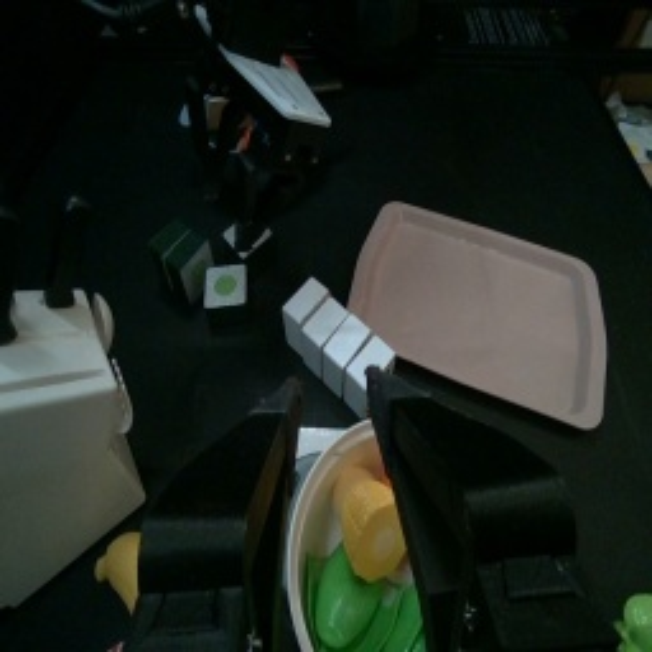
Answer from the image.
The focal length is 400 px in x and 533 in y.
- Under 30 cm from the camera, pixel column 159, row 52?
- No.
